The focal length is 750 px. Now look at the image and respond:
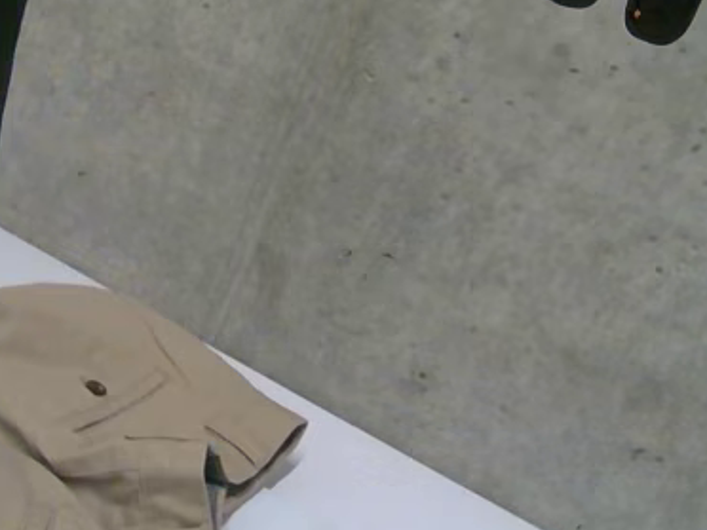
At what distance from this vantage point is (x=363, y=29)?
0.689m

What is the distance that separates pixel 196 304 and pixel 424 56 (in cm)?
34.2

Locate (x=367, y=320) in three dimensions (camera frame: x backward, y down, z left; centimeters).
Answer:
(-72.8, 5.2, -1.4)

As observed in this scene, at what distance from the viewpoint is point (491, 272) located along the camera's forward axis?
0.687m

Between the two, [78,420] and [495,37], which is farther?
[495,37]

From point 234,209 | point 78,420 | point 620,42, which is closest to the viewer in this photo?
point 78,420

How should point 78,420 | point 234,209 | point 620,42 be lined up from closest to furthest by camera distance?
point 78,420, point 620,42, point 234,209

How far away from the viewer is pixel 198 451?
1.458 feet

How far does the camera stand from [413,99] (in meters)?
0.685

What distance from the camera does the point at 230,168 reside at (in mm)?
748

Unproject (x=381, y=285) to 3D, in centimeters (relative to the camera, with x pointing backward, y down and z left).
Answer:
(-71.9, 1.9, -2.6)

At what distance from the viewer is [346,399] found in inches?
29.38

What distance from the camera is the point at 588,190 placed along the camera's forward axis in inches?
25.68

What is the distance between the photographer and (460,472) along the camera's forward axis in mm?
722

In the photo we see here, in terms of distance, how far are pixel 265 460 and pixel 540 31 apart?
0.425m

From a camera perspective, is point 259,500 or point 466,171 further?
point 466,171

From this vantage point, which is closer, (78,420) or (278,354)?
(78,420)

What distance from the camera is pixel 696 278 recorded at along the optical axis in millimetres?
637

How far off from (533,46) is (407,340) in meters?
0.293

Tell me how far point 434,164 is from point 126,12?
0.361m

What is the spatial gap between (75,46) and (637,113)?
570 mm

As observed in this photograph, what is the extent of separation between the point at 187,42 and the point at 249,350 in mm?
319

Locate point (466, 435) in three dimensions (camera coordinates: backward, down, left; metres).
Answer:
(-0.716, 0.159, -0.106)
